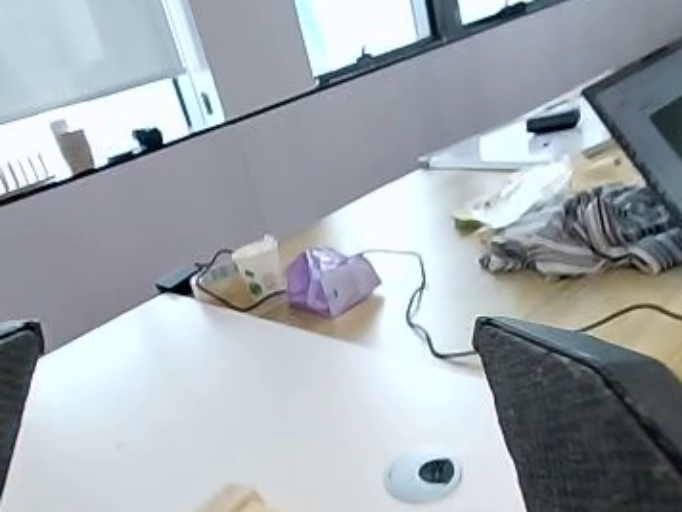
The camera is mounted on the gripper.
The depth of the spot at pixel (253, 340) is 28.0 inches.
From the viewpoint of this photo, the spot at pixel (646, 127) is 26.9 inches away.
The image puts the spot at pixel (453, 505) at a depth of 15.1 inches.
From where the picture was taken, the spot at pixel (322, 290) is about 29.7 inches away.
Between the spot at pixel (522, 420) and the spot at pixel (650, 135), the one that lies farther from the camera is the spot at pixel (650, 135).
The depth of the spot at pixel (156, 342) is 30.8 inches.
